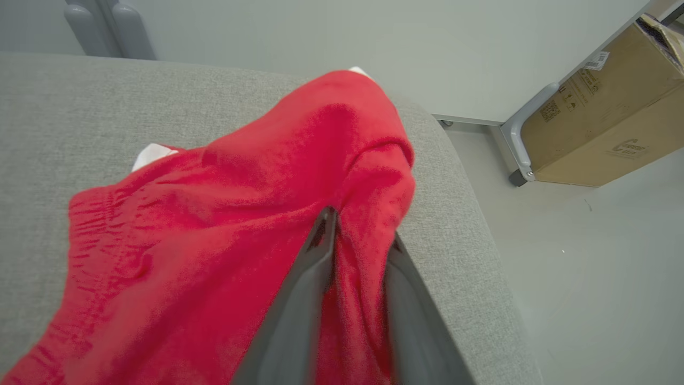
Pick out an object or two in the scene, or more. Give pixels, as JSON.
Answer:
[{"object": "red garment", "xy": [214, 224]}, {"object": "brown cardboard box", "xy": [604, 112]}, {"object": "floor", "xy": [588, 278]}]

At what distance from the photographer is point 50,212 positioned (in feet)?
0.436

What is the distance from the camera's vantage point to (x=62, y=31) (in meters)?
0.389

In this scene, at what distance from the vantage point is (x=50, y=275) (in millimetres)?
121

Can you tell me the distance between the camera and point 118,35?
1.366ft

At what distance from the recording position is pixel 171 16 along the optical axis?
41.0cm

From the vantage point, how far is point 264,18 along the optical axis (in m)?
0.441

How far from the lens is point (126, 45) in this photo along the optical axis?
43.4cm
